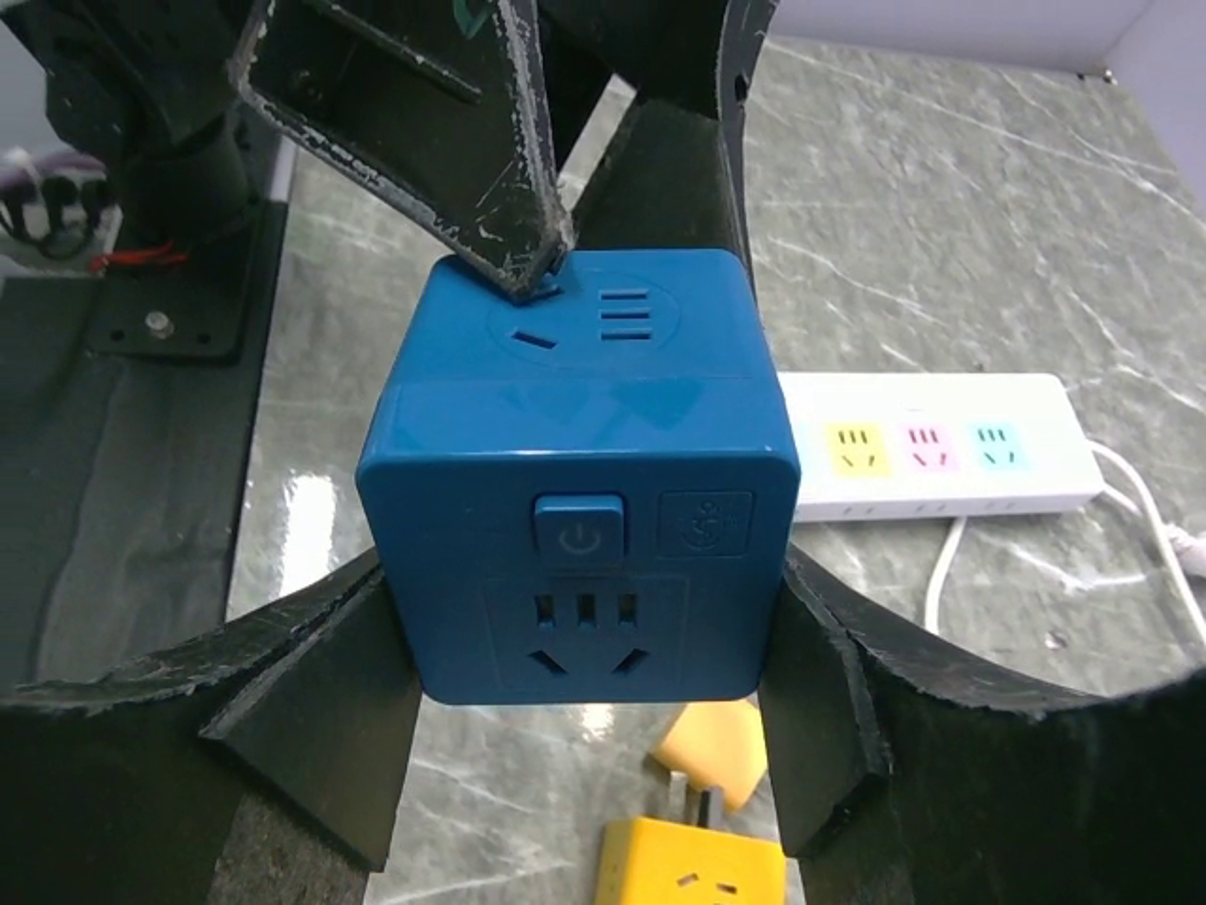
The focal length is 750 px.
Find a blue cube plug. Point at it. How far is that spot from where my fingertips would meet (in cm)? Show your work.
Where the fingertips would meet: pixel (590, 540), depth ≈ 14.9 cm
Blue cube plug: pixel (579, 472), depth ≈ 9.6 cm
Forward = object depth - fingertip depth = 9.6 - 14.9 = -5.3 cm
Right of the fingertips ≈ 0.0 cm
Down from the fingertips ≈ -1.5 cm
Straight-line distance = sqrt(forward^2 + right^2 + down^2) = sqrt((-5.3)^2 + 0.0^2 + (-1.5)^2) = 5.5 cm
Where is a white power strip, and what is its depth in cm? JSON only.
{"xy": [894, 444], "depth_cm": 39.4}
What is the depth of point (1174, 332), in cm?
53.3
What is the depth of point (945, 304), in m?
0.50
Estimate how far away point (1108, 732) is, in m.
0.04
